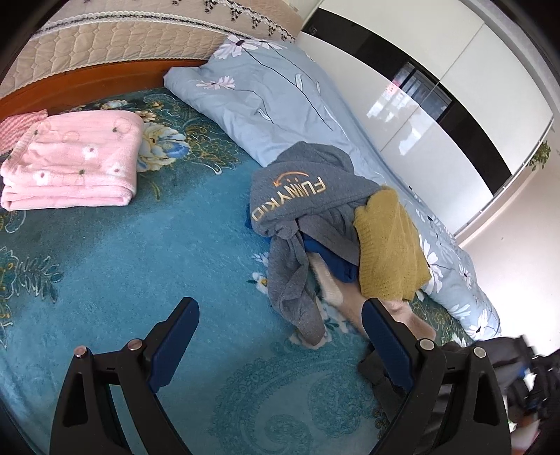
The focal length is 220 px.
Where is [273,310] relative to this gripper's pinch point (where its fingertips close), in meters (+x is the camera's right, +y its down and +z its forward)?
(-0.008, 0.073, 0.190)

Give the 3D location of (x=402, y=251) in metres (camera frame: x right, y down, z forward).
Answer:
(0.293, 0.026, 0.450)

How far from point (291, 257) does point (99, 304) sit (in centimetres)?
30.2

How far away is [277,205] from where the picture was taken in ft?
1.17

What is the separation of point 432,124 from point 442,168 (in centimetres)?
36.6

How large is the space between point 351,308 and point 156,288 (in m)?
0.32

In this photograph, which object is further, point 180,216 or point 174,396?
point 180,216

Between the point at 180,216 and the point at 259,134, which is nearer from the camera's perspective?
the point at 180,216

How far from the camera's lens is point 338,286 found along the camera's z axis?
0.38 metres

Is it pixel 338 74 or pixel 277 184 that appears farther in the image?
pixel 338 74

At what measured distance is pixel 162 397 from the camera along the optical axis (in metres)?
0.17

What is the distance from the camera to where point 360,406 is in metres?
0.27

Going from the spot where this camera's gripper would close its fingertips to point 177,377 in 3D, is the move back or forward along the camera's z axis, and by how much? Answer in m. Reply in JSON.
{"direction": "forward", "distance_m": 0.066}

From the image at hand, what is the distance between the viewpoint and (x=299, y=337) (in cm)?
31.1

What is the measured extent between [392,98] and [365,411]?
67.70 inches

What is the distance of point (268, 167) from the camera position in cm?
39.7

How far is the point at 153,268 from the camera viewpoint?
0.870 ft

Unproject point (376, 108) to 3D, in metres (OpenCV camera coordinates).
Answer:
(0.713, -0.964, 1.236)

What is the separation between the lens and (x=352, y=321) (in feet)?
1.19

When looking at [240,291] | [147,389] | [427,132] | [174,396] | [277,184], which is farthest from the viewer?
[427,132]

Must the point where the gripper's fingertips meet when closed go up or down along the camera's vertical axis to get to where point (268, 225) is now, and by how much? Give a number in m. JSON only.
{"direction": "up", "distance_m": 0.059}

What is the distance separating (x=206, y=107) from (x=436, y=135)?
1575 millimetres

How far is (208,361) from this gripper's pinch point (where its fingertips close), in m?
0.18

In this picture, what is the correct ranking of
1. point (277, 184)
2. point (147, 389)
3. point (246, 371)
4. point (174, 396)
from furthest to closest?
point (277, 184), point (246, 371), point (174, 396), point (147, 389)

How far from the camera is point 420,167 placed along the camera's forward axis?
4.430 feet

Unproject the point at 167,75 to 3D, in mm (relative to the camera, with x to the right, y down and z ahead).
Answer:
(-413, -611, 542)

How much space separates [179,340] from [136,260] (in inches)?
9.33
